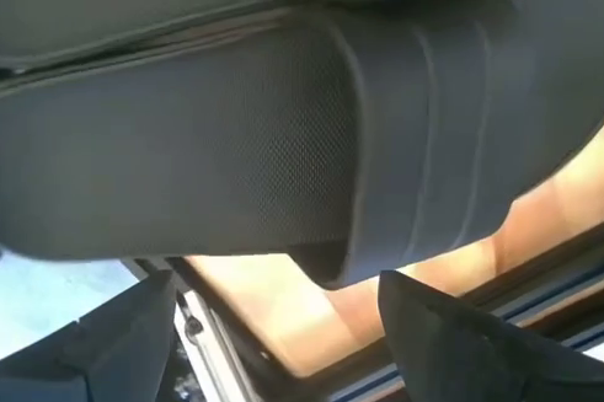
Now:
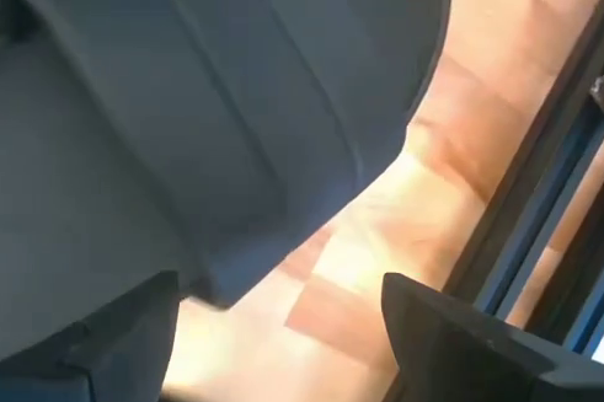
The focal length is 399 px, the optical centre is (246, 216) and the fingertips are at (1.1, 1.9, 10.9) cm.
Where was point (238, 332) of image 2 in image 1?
[283, 275]
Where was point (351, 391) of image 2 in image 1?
[331, 340]
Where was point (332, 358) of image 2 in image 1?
[332, 318]
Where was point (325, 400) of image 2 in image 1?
[311, 338]
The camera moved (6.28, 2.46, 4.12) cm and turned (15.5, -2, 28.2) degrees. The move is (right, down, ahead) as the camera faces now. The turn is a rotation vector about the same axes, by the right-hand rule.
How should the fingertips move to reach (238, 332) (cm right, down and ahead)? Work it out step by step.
Match in image 1: (283, 275)
Lens distortion: small
Without the rotation = (283, 275) rotated by (-15.5, 2, -28.2) degrees = (353, 358)
Shift in x = 353 - 238 = 115 px
Pixels from centre = 353 - 246 = 107 px
Depth = (focal length · move right - pixels from centre · move ahead) / shift = (399 · 6.28 - 107 · 4.12) / 115 = (2505.72 - 440.84) / 115 = 2064.88 / 115 = 18.0 cm
Right of the camera = (x - centre x) · depth / focal length = (238 - 246) · 18.0 / 399 = -0.4 cm
Down from the camera = (y - centre y) · depth / focal length = (332 - 216) · 18.0 / 399 = 5.2 cm
From the fingertips = (right, down, depth) - fingertips = (-0.4, 5.2, 18.0) - (1.1, 1.9, 10.9) = (-1.5, 3.3, 7.1) cm
Would closing now pinch that exact spot? no
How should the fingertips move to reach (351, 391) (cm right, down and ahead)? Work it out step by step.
Match in image 1: (331, 340)
Lens distortion: small
Without the rotation = (331, 340) rotated by (-15.5, 2, -28.2) degrees = (439, 401)
Shift in x = 439 - 351 = 88 px
Pixels from centre = 439 - 246 = 193 px
Depth = (focal length · move right - pixels from centre · move ahead) / shift = (399 · 6.28 - 193 · 4.12) / 88 = (2505.72 - 795.16) / 88 = 1710.56 / 88 = 19.4 cm
Right of the camera = (x - centre x) · depth / focal length = (351 - 246) · 19.4 / 399 = 5.1 cm
Down from the camera = (y - centre y) · depth / focal length = (391 - 216) · 19.4 / 399 = 8.5 cm
From the fingertips = (right, down, depth) - fingertips = (5.1, 8.5, 19.4) - (1.1, 1.9, 10.9) = (4.0, 6.6, 8.5) cm
Would closing now pinch that exact spot? no
